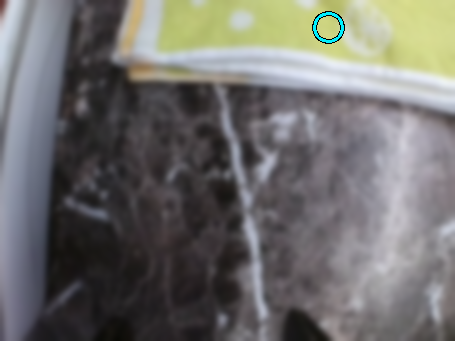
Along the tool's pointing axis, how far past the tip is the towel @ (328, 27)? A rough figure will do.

109 millimeters along the approach axis.

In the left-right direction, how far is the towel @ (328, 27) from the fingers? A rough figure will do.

Something like 67 millimeters to the right.

